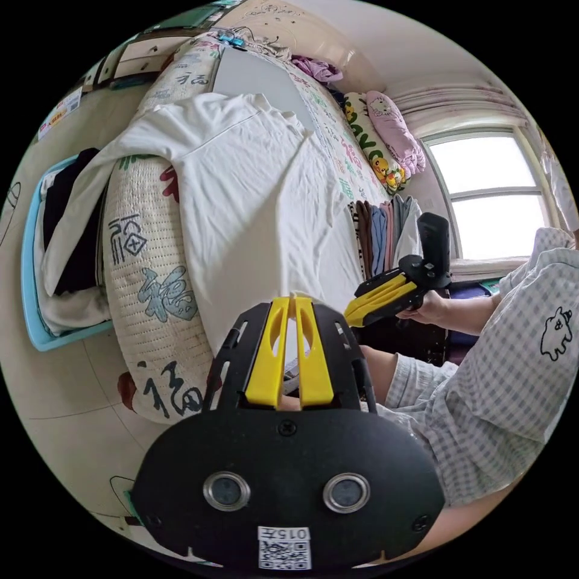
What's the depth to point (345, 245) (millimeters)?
Looks like 471 mm.
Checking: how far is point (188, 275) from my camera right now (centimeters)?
That's 20.7 cm.
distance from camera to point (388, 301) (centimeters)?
The depth is 17.4 cm.
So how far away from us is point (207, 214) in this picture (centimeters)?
It's about 21.8 cm away.
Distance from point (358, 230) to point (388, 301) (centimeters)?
48.2 cm or so.
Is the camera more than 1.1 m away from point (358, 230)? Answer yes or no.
No
